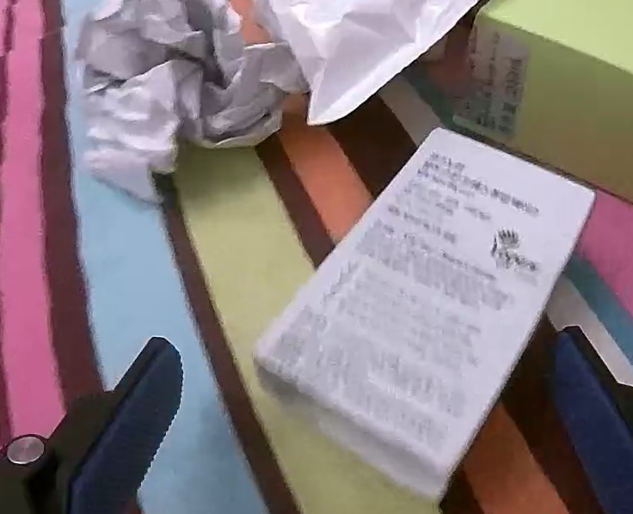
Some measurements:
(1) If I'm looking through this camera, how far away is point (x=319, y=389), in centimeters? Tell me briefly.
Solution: About 9.8 cm.
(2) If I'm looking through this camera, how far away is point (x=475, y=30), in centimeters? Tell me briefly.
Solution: About 13.7 cm.
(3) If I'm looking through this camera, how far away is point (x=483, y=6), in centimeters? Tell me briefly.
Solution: About 13.2 cm.
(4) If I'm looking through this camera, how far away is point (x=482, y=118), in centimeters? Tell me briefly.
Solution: About 16.0 cm.
